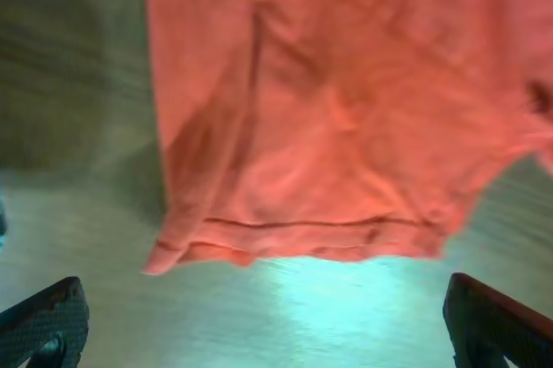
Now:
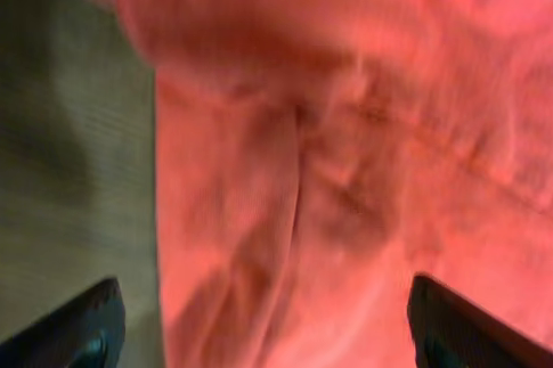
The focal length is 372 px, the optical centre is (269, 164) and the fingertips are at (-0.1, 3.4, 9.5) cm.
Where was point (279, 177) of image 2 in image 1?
[238, 31]
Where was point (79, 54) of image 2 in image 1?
out of view
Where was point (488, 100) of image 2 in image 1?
out of view
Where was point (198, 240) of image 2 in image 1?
[182, 84]
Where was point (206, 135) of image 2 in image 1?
out of view
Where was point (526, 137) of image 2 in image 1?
[439, 4]
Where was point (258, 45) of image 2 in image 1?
out of view
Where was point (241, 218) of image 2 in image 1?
[212, 65]
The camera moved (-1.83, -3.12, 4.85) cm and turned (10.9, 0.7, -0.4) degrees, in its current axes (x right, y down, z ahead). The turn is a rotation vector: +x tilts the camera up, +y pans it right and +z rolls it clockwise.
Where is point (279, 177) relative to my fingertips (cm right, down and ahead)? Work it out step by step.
Match in image 1: (238, 31)
Lens distortion: small
Corrected for the turn = (238, 31) rotated by (-10.9, -0.7, 0.4) degrees = (236, 106)
Shift in y = 106 - 177 = -71 px
Pixels from centre = 106 - 164 = -58 px
Depth = (focal length * move down - pixels from centre * move ahead) / shift = (372 * (-3.12) - (-58) * 4.85) / (-71) = (-1160.64 - (-281.3)) / (-71) = -879.34 / (-71) = 12.4 cm
Right of the camera = (x - centre x) * depth / focal length = (279 - 269) * 12.4 / 372 = 0.3 cm
Down from the camera = (y - centre y) * depth / focal length = (177 - 164) * 12.4 / 372 = 0.4 cm
Offset = (right, down, depth) - fingertips = (0.3, 0.4, 12.4) - (-0.1, 3.4, 9.5) = (0.4, -3.0, 2.9) cm
Between the fingers? no
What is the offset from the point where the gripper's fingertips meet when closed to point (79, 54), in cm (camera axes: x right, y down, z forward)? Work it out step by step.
Match in image 1: out of view, so can't triangulate
Estimated depth ~ 10.4 cm
Right of the camera = (x - centre x) * depth / focal length = (79 - 269) * 10.4 / 372 = -5.3 cm
Down from the camera = (y - centre y) * depth / focal length = (54 - 164) * 10.4 / 372 = -3.1 cm
Offset = (right, down, depth) - fingertips = (-5.3, -3.1, 10.4) - (-0.1, 3.4, 9.5) = (-5.2, -6.5, 0.9) cm
Between the fingers? no
